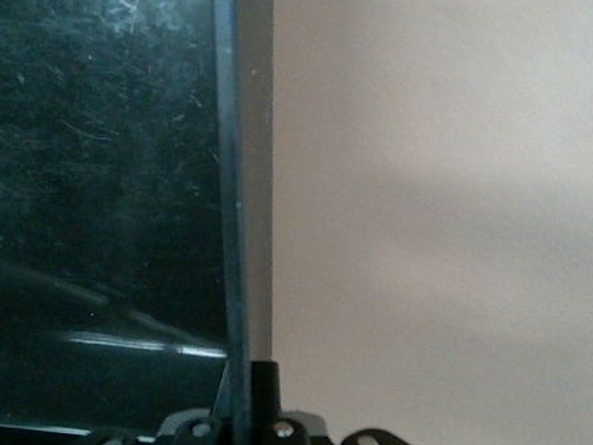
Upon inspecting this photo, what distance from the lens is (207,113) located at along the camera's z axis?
201 mm

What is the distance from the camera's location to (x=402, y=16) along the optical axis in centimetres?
22.2

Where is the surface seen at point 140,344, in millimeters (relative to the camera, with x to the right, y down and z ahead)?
(-72, 56, 235)

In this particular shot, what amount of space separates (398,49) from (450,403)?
0.18m

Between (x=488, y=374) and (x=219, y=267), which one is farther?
(x=488, y=374)

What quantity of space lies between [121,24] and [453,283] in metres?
0.19

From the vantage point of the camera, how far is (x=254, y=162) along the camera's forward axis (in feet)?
0.40

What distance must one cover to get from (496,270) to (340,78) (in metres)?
0.12

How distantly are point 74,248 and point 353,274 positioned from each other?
13.1 centimetres

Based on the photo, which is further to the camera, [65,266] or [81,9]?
[65,266]

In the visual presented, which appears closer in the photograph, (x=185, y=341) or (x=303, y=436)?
(x=303, y=436)

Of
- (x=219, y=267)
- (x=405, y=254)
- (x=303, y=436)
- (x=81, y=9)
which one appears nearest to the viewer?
(x=303, y=436)

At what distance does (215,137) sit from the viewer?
20.4 centimetres

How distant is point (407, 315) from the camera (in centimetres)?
26.0

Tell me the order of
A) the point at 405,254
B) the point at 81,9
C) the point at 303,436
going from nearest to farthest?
the point at 303,436 < the point at 81,9 < the point at 405,254

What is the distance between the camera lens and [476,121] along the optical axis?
234 millimetres

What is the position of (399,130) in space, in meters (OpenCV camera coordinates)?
(0.048, -0.043, 0.236)

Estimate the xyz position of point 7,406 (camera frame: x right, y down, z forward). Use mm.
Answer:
(-138, 88, 242)

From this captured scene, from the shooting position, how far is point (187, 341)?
0.765 ft

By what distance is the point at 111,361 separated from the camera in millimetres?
237

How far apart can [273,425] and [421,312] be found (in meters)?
0.15

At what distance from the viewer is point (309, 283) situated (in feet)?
0.84

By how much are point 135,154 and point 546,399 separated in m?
0.24
